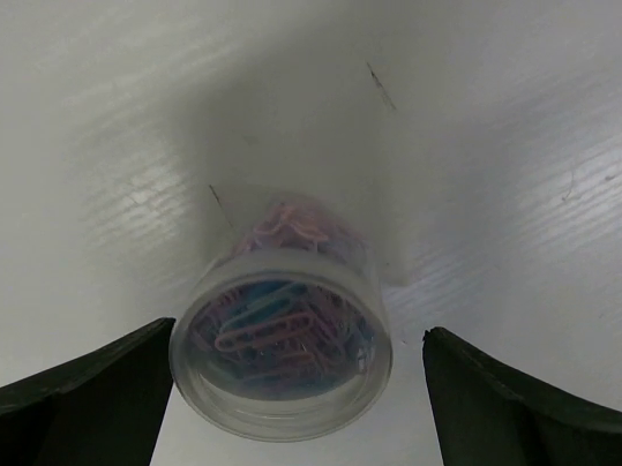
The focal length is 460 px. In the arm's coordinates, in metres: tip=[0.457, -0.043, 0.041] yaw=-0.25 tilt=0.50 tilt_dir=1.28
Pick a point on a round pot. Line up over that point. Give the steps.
Round pot: at (280, 358)
Going straight down, the gripper lands at: (298, 331)
Offset right in the image: about -0.005 m
Offset up in the image: about 0.001 m
Image right, in the arm's axes = (cos(yaw), sin(yaw)) = (cos(-0.25), sin(-0.25)) = (0.969, -0.247)
Image up, in the arm's axes = (-sin(yaw), cos(yaw)) = (0.247, 0.969)
Move = offset right * image right + offset up * image up = -0.005 * (0.969, -0.247) + 0.001 * (0.247, 0.969) = (-0.005, 0.002) m
Goal = tip + move = (0.457, -0.043) + (-0.005, 0.002) = (0.452, -0.041) m
Length of the move = sqrt((-0.005)^2 + 0.002^2) = 0.005 m
Lined up to begin with (within 0.02 m)? 0.005 < 0.02, so yes
